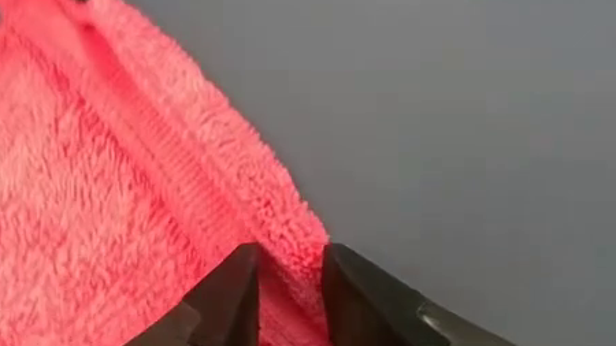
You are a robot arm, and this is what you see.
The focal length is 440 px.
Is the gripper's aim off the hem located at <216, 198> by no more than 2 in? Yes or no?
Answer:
yes
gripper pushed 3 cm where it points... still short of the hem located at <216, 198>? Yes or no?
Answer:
no
